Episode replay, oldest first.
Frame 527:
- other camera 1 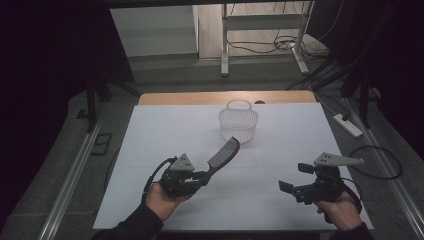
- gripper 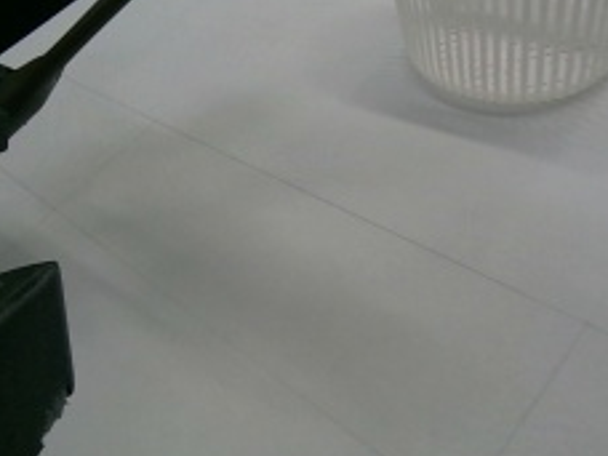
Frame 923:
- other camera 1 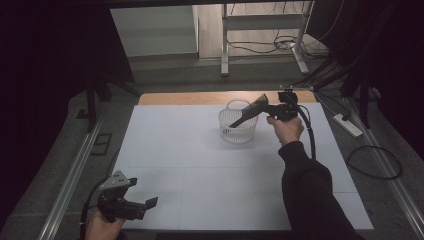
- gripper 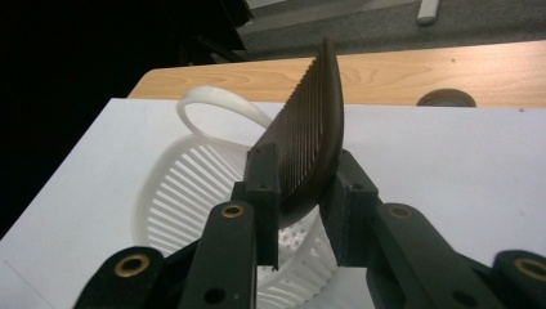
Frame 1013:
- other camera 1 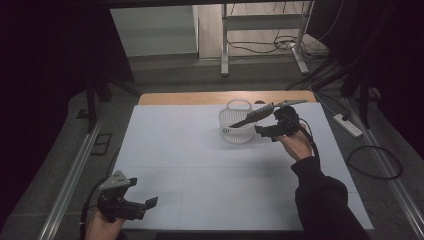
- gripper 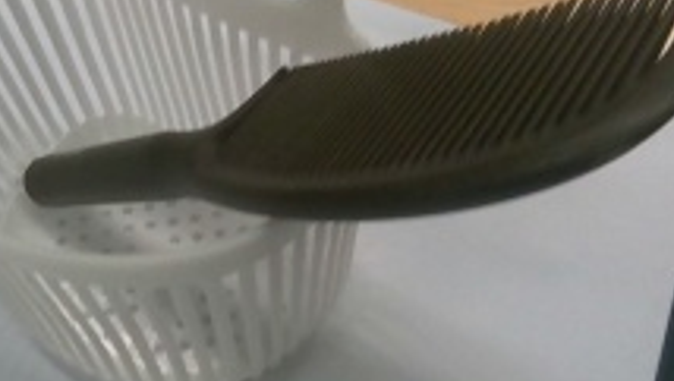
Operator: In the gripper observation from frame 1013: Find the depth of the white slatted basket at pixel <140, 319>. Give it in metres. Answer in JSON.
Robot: {"estimate_m": 0.161}
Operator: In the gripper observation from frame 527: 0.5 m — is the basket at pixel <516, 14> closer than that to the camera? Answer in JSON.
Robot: {"estimate": true}
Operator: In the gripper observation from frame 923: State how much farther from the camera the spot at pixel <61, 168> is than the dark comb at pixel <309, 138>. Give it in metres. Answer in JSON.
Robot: {"estimate_m": 0.375}
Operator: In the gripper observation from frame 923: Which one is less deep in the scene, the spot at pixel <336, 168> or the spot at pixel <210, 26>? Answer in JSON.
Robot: {"estimate": "spot at pixel <336, 168>"}
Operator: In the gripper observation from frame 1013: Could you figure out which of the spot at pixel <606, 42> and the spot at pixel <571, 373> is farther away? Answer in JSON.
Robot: {"estimate": "spot at pixel <571, 373>"}
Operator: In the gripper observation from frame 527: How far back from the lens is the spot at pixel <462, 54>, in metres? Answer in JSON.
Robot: {"estimate_m": 0.307}
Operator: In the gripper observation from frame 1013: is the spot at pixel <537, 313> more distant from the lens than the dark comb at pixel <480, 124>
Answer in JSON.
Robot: {"estimate": true}
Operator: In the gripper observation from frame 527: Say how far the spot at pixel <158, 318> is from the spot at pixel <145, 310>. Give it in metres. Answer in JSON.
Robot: {"estimate_m": 0.011}
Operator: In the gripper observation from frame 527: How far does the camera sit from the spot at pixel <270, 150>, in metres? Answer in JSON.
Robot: {"estimate_m": 0.358}
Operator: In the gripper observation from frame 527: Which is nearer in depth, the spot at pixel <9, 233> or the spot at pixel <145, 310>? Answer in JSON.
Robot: {"estimate": "spot at pixel <145, 310>"}
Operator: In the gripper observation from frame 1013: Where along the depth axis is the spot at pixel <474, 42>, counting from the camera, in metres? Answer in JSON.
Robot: {"estimate_m": 0.134}
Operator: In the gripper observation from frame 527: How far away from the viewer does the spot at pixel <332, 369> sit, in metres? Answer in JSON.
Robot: {"estimate_m": 0.252}
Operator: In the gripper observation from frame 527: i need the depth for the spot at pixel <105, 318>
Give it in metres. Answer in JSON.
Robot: {"estimate_m": 0.307}
